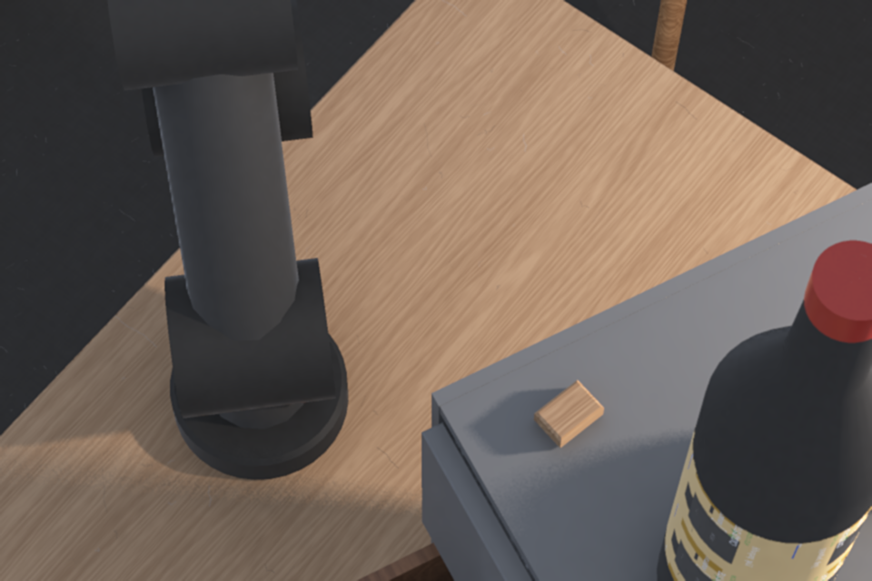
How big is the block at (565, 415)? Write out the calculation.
Physical size ≈ 2.8 cm
Endpoints: (546, 431), (591, 395)
Size in the image = √((591 − 546)² + (431 − 395)²) = 58 px
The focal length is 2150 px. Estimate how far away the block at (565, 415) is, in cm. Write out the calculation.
Distance = focal length × physical size ÷ size in the image = 2150 × 2.8 ÷ 58 = 103.8 cm
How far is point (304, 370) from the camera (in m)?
1.48
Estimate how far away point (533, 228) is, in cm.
168.1
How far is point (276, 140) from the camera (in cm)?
139.3
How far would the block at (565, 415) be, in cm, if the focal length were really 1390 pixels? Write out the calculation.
Distance = focal length × physical size ÷ size in the image = 1390 × 2.8 ÷ 58 = 67.1 cm
